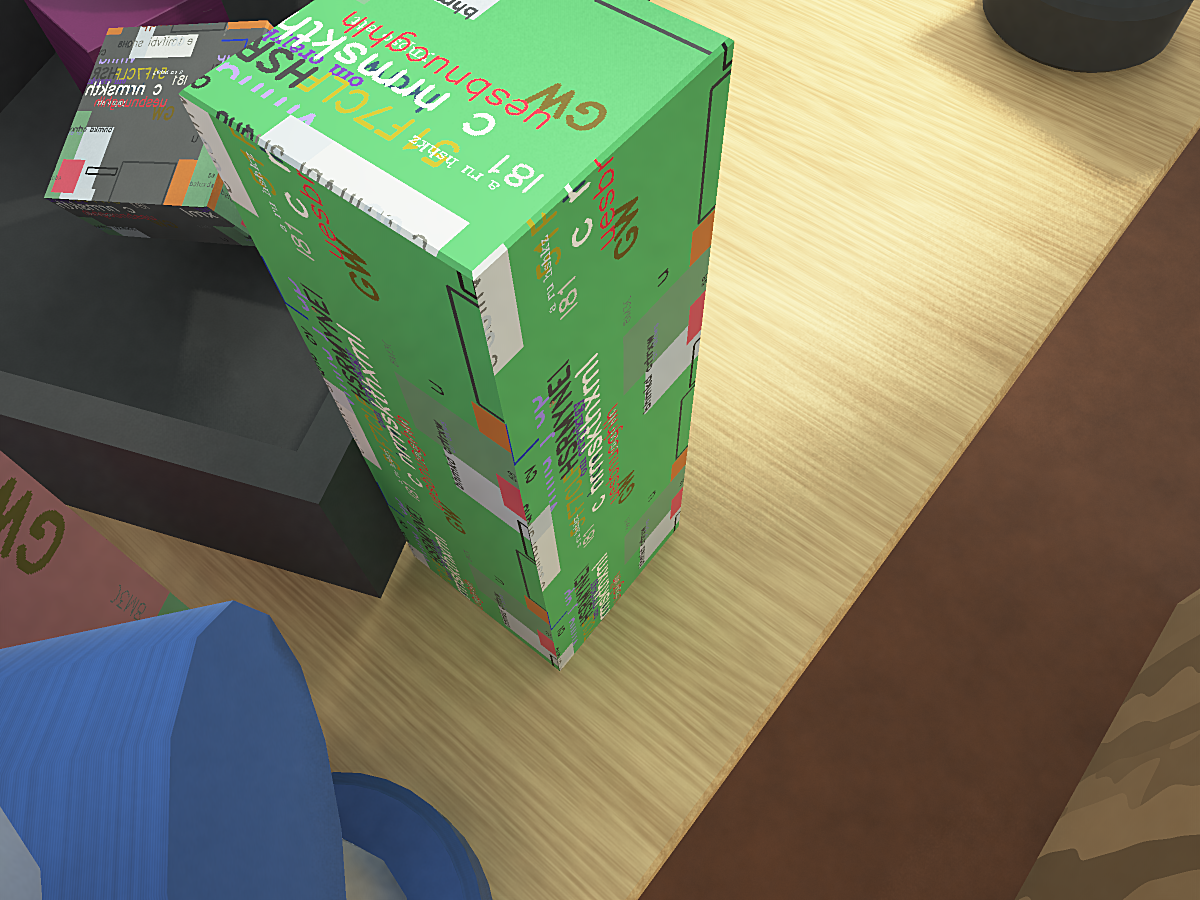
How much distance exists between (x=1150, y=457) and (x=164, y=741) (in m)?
1.149

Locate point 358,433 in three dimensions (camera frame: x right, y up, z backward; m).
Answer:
(-0.066, 0.005, -0.249)

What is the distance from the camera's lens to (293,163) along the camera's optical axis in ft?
0.481

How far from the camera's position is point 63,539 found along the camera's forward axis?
0.187m

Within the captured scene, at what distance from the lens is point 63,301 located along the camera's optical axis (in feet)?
1.282

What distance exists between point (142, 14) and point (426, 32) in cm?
30.1

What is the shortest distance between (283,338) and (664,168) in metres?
0.257

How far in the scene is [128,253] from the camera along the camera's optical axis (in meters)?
0.403

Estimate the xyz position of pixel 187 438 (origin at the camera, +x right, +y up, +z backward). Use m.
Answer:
(-0.122, 0.003, -0.270)

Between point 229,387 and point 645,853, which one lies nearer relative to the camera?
point 645,853

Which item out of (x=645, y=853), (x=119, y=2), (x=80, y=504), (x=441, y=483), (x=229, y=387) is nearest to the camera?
(x=441, y=483)

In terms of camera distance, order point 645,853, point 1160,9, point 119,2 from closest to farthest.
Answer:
point 645,853 < point 119,2 < point 1160,9

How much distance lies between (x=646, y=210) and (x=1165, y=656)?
0.910m

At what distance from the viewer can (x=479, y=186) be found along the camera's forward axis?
5.60 inches

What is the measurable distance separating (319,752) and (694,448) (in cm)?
22.2

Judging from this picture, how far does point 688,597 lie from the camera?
32.0 cm

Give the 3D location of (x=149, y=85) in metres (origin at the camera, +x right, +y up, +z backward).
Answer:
(-0.168, 0.136, -0.340)

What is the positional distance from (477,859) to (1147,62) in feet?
1.568

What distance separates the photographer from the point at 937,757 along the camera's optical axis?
0.874 metres

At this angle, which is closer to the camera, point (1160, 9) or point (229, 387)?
point (229, 387)

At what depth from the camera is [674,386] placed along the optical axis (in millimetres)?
239

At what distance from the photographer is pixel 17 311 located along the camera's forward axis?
0.389 m
